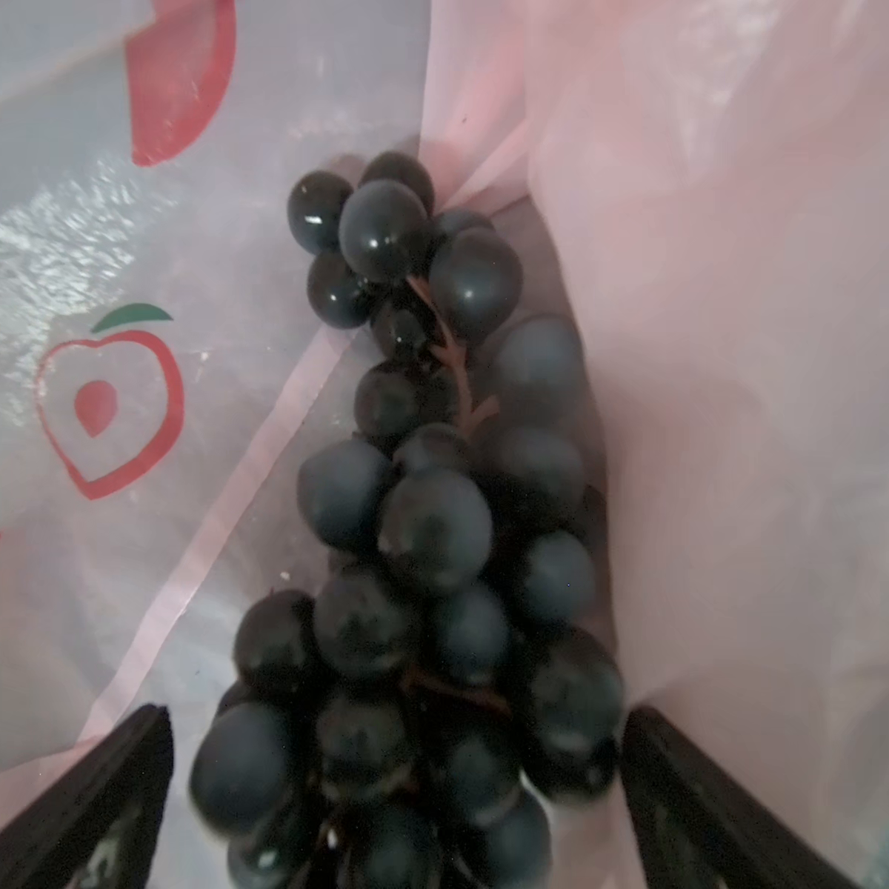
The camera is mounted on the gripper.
hand lateral shift for the bag seen at (26,356) (mm): left: 116
fingers to the bag seen at (26,356) forward along the tool axis (mm): 93
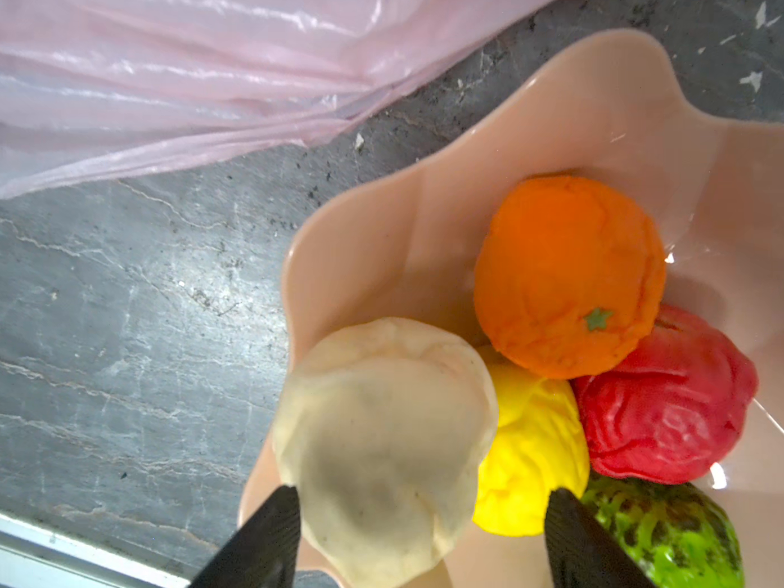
hand lateral shift for the pink plastic bag seen at (79,73) (mm): left: 87
fingers to the pink plastic bag seen at (79,73) forward along the tool axis (mm): 49
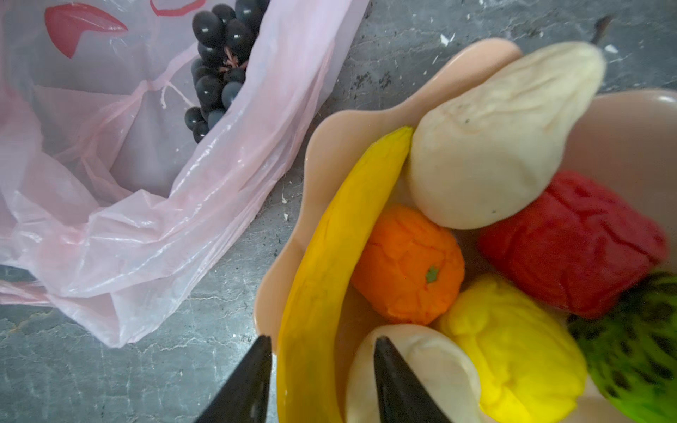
hand lateral shift for the red fruit seen at (577,247) (mm): right: 118
fingers to the red fruit seen at (577,247) forward along the tool axis (mm): 28
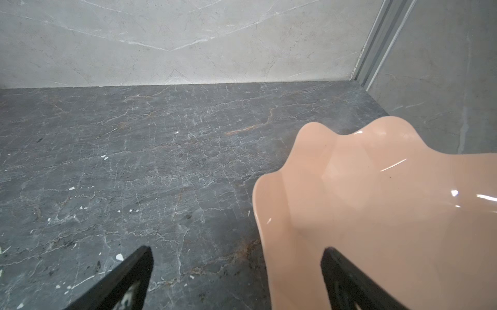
hand lateral shift for the glossy peach wavy-edged plate seen at (365,193) (mm): right: 143
fingers to the glossy peach wavy-edged plate seen at (365,193) forward along the tool axis (mm): 91
